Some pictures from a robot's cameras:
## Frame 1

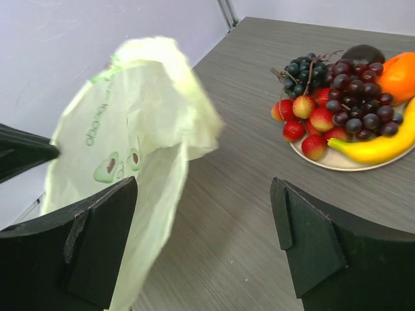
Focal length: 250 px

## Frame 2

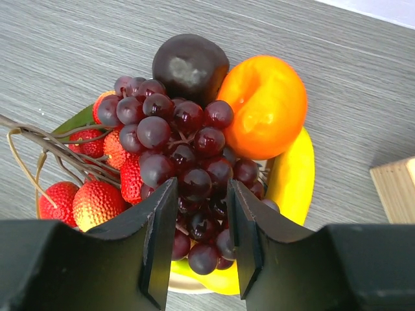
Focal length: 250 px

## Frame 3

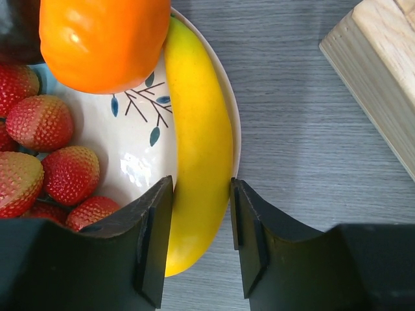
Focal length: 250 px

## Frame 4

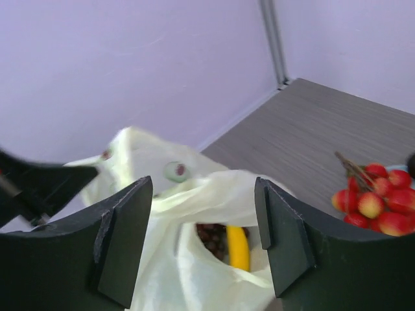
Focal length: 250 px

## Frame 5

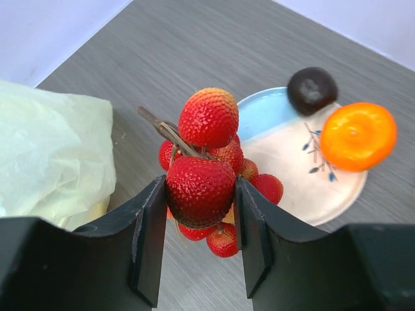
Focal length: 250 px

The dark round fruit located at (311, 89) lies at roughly 32.1 centimetres from the camera.
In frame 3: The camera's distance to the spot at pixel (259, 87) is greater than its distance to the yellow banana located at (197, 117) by 3.3 centimetres.
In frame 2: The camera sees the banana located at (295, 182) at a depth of 19.9 centimetres.
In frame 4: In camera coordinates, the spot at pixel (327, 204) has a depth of 48.5 centimetres.
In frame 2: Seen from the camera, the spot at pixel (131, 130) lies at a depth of 16.5 centimetres.
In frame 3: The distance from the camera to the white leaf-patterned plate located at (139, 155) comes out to 17.9 centimetres.
